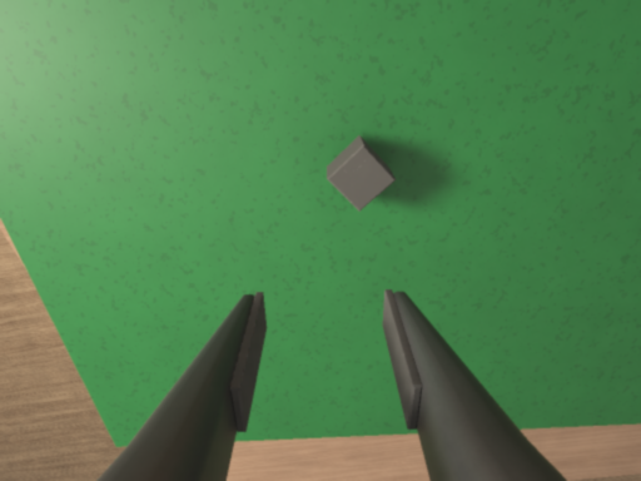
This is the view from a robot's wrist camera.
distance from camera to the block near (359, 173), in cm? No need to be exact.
Looks like 22 cm.
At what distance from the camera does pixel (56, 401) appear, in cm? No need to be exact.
About 161 cm from the camera.
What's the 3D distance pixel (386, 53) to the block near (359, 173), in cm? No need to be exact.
Looks like 7 cm.
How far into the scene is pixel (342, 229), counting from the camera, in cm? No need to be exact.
About 27 cm.
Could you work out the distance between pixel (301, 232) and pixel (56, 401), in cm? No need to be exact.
The distance is about 189 cm.
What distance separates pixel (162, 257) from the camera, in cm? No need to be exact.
28 cm, roughly.
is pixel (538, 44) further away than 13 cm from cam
Yes
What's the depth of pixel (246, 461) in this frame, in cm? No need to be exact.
The depth is 39 cm.
